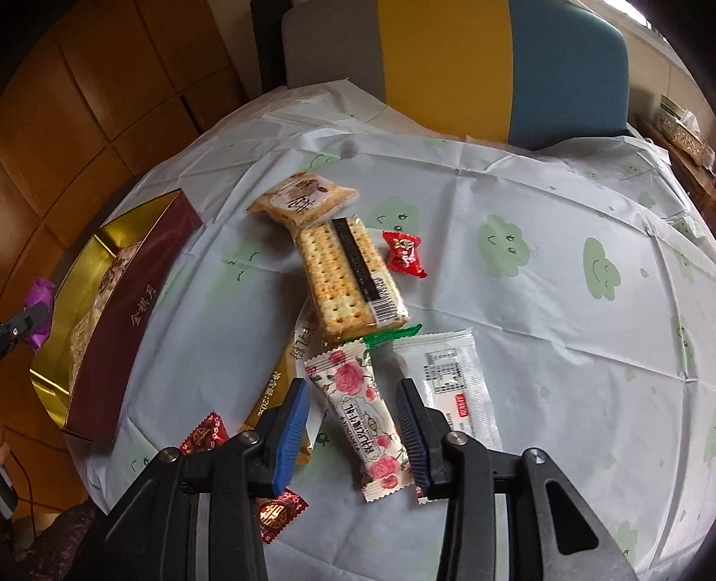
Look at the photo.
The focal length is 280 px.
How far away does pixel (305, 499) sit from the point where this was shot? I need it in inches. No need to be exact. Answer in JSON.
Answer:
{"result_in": 5}
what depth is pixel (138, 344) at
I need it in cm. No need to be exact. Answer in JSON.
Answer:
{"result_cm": 20}
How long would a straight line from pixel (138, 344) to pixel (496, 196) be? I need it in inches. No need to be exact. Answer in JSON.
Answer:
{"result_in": 14}
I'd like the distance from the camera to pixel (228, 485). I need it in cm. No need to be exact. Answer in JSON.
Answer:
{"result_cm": 5}
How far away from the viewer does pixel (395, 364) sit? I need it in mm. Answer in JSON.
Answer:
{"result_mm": 156}
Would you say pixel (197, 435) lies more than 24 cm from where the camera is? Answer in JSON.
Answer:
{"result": false}
